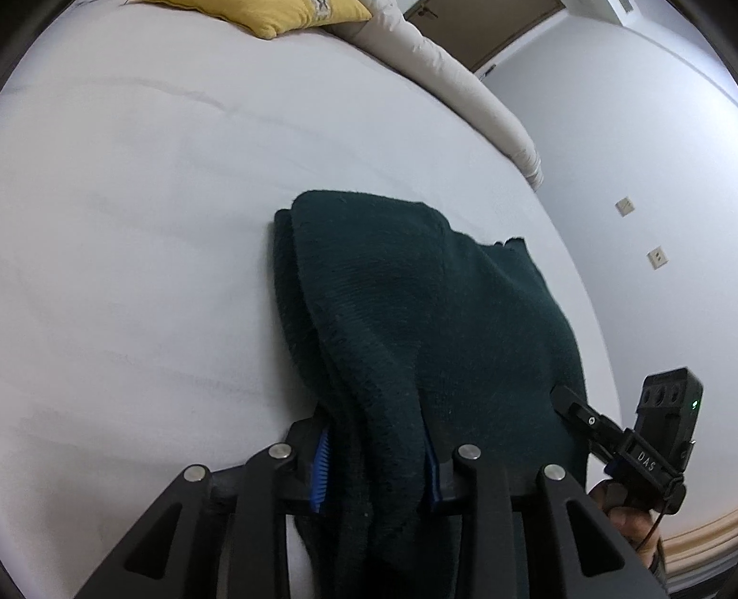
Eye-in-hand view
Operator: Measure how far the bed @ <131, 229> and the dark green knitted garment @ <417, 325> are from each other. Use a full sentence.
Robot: The bed @ <131, 229> and the dark green knitted garment @ <417, 325> sit about 133 mm from each other.
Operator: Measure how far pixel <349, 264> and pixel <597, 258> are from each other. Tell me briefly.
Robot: Pixel <349, 264> and pixel <597, 258> sit about 1534 mm from each other.
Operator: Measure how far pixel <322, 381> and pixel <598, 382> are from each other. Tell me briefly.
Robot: Pixel <322, 381> and pixel <598, 382> sit about 514 mm from each other.
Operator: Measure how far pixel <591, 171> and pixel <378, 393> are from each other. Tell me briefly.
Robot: Pixel <591, 171> and pixel <378, 393> sit about 1809 mm from each other.
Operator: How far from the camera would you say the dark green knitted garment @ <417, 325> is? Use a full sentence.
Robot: The scene depth at the dark green knitted garment @ <417, 325> is 124 mm.
